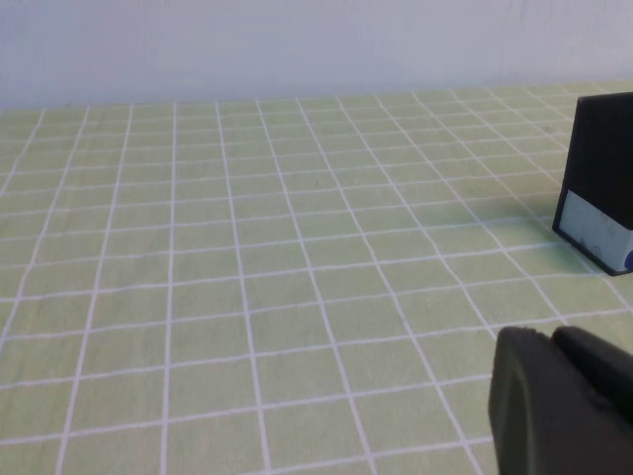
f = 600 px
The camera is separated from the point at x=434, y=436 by 30.3cm.
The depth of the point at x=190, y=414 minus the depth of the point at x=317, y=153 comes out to -28.7cm.
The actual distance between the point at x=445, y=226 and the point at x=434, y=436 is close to 21.8cm.
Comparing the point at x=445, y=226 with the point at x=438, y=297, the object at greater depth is the point at x=445, y=226.
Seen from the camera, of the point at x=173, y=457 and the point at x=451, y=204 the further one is the point at x=451, y=204.
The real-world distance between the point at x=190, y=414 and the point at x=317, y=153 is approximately 34.6cm.
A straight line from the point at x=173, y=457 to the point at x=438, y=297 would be 20.1cm long.
